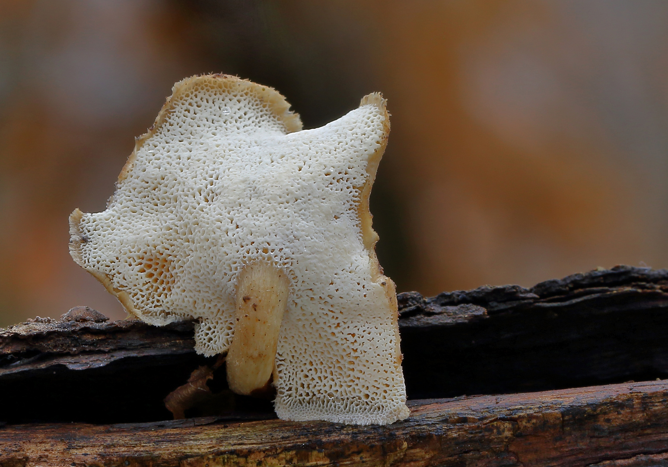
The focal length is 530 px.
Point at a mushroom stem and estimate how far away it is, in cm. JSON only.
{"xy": [257, 327], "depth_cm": 5.9}
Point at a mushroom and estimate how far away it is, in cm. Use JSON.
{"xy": [259, 246], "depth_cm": 6.0}
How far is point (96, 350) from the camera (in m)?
0.07
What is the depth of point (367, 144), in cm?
6.4
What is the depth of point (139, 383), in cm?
7.2
